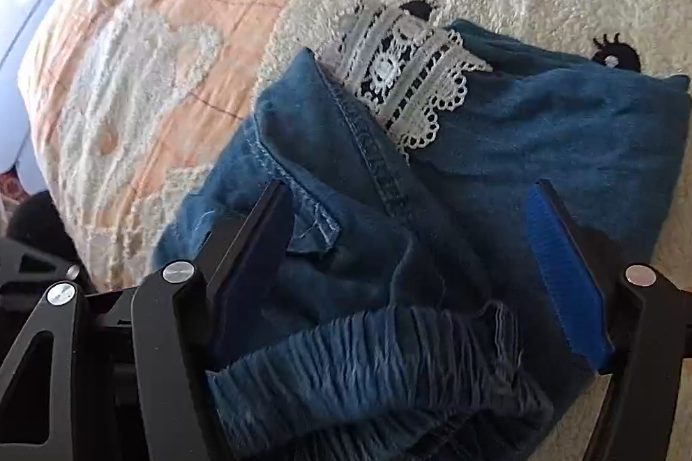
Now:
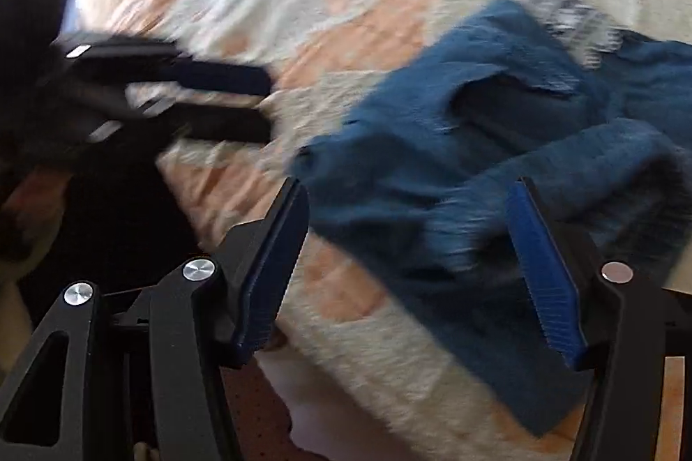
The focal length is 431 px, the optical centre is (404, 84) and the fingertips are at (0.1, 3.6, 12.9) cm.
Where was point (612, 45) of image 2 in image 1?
[454, 99]
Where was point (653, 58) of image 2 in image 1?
[530, 109]
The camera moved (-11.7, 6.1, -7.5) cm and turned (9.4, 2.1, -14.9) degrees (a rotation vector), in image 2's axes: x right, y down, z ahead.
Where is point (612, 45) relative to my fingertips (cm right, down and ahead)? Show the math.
In image 1: (454, 99)
Lens distortion: too large to triangulate
Estimated depth ≈ 24.1 cm
Right of the camera ≈ 12.8 cm
Down from the camera ≈ -2.4 cm
Offset = (right, down, depth) - fingertips = (12.8, -2.4, 24.1) - (0.1, 3.6, 12.9) = (12.7, -6.0, 11.2) cm
Between the fingers? no
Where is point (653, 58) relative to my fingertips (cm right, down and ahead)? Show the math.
In image 1: (530, 109)
Lens distortion: too large to triangulate
Estimated depth ≈ 22.9 cm
Right of the camera ≈ 15.1 cm
Down from the camera ≈ -1.5 cm
Offset = (right, down, depth) - fingertips = (15.1, -1.5, 22.9) - (0.1, 3.6, 12.9) = (15.0, -5.1, 10.0) cm
Between the fingers? no
